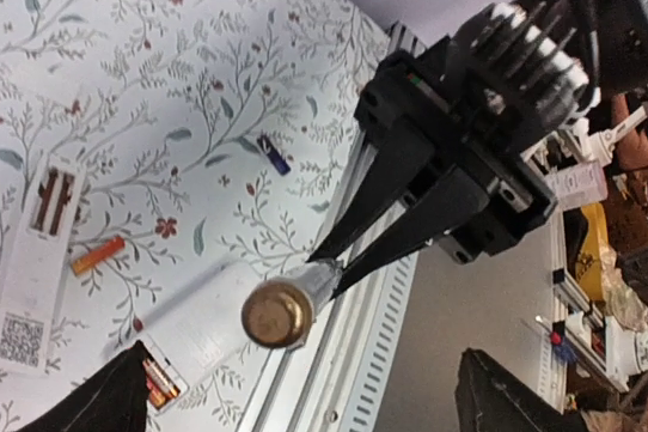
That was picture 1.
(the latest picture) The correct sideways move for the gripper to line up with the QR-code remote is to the left.
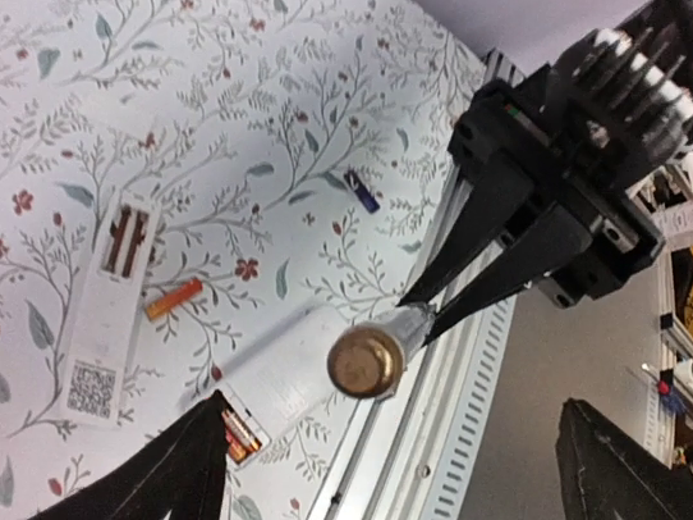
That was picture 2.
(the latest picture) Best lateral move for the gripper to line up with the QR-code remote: left.
